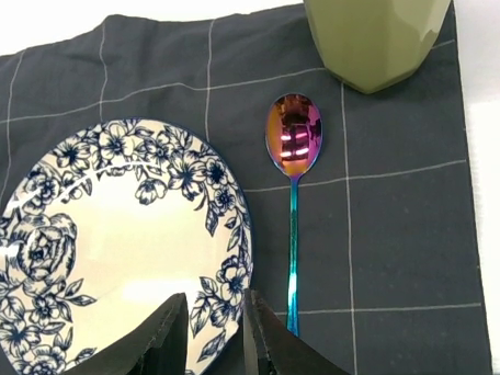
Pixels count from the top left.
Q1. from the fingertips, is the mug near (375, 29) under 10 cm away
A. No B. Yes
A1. A

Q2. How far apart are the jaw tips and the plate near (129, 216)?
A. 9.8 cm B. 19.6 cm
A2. B

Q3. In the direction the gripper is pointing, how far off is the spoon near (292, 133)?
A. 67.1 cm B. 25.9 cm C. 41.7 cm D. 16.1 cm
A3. D

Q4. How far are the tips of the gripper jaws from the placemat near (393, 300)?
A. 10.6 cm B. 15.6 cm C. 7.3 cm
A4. B

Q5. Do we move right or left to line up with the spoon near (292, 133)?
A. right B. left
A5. A

